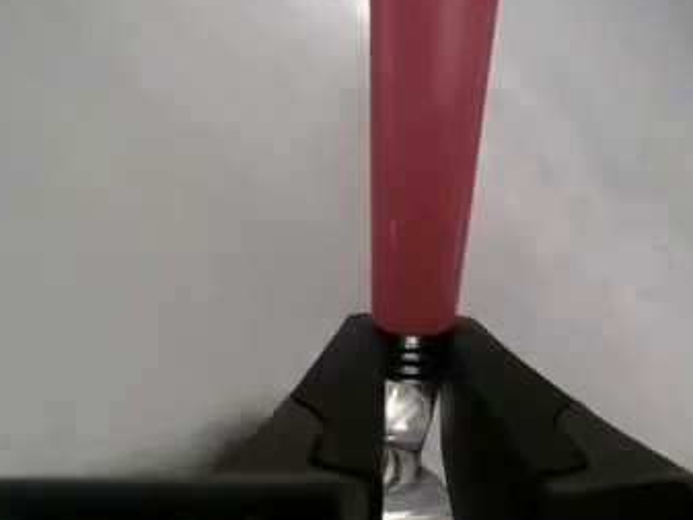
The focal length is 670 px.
Taking depth into account, the point at column 60, row 116 and the point at column 75, row 62 are 0.7 inches apart.
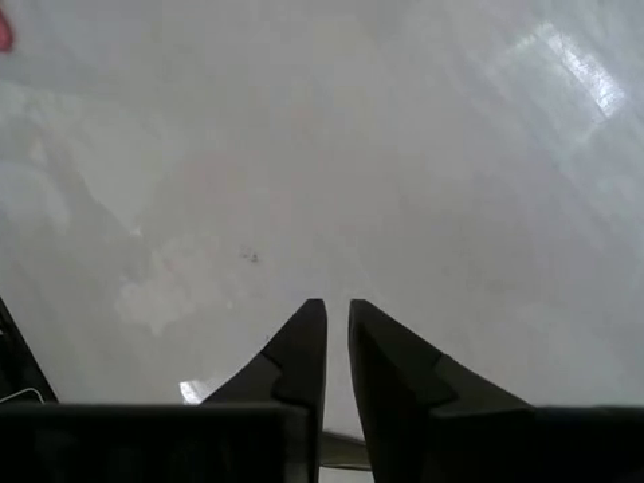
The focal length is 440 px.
Taking depth into account, the point at column 609, row 133 and the point at column 530, row 235 are 2.0 inches apart.
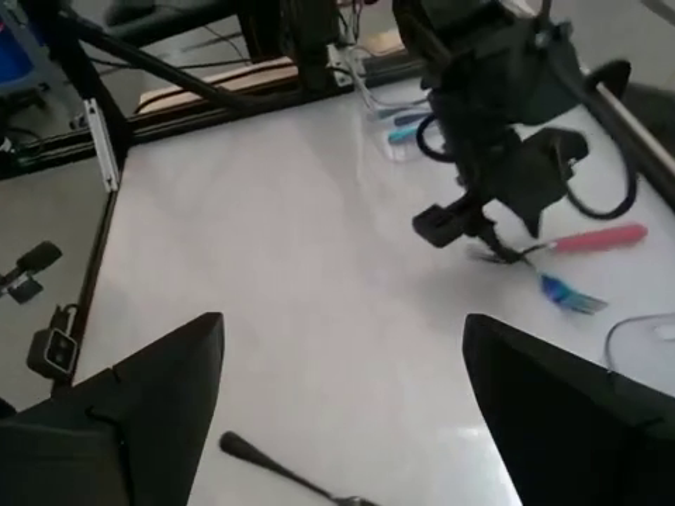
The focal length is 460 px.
Taking depth into account, the point at column 657, row 347 and the point at column 474, row 419 are 7.5 inches apart.
